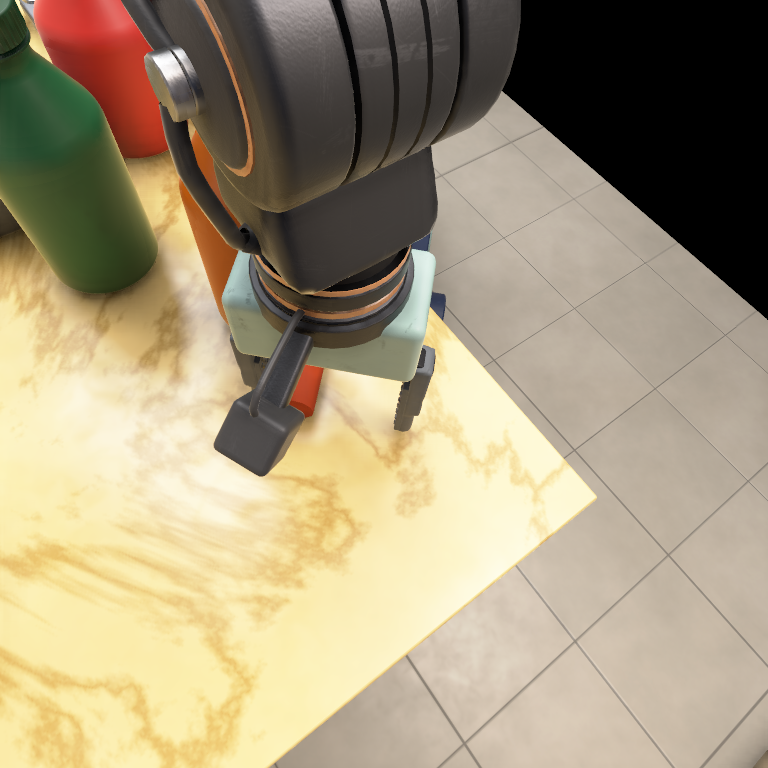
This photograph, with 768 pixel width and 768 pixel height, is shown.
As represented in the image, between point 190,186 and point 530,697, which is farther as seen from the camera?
point 530,697

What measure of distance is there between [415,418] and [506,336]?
44.97 inches

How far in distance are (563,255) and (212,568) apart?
151.4 cm

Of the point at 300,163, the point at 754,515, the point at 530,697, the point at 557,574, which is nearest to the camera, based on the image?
the point at 300,163

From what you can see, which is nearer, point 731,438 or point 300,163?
point 300,163

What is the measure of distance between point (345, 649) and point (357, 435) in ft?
0.421

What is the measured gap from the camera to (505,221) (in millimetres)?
1655

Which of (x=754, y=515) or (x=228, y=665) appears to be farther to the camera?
(x=754, y=515)

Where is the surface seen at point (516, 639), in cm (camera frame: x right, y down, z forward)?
(27.1, 52.3, 112.5)

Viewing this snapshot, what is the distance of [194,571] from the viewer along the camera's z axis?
12.55 inches

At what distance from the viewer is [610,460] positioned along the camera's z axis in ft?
4.341

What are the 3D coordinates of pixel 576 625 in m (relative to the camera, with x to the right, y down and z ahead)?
(0.402, 0.504, 1.146)

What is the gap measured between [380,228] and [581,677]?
1185mm

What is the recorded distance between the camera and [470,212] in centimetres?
166.1

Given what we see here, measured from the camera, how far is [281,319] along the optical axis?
0.217 meters

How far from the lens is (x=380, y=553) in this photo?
0.331 meters

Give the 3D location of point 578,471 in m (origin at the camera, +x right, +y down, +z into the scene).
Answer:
(0.462, 0.208, 1.304)

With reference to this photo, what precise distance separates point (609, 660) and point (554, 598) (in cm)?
15.3

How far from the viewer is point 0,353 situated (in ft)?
1.222

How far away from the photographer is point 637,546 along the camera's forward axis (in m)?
1.232

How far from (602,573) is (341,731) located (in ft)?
2.063

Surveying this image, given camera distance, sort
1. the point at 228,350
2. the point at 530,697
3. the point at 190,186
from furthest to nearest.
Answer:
the point at 530,697 > the point at 228,350 > the point at 190,186

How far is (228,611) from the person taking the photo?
310 mm
